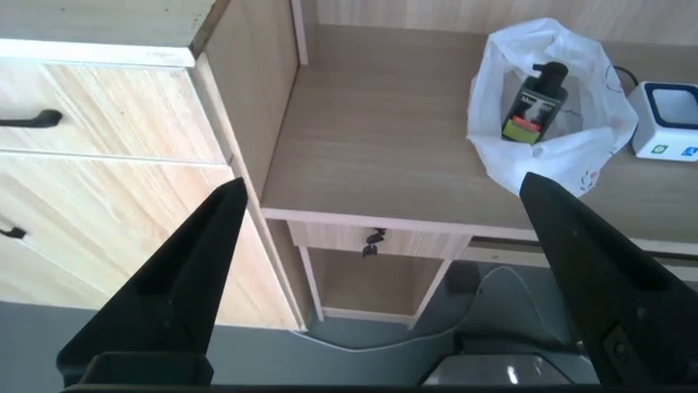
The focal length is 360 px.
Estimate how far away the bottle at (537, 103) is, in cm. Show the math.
Physical size ≈ 6.1 cm
Edge pixels: (518, 92), (555, 114)
Size in pixels = √((555 − 518)² + (114 − 92)²) = 43 px
Depth = focal length × physical size / size in pixels = 360 × 6.1 / 43 = 51.1 cm
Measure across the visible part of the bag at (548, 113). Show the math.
Physical size ≈ 21.7 cm
Edge pixels: (475, 76), (617, 149)
Size in pixels = √((617 − 475)² + (149 − 76)²) = 160 px
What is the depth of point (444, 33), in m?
0.75
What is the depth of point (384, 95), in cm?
64.2
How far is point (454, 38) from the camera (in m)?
0.74
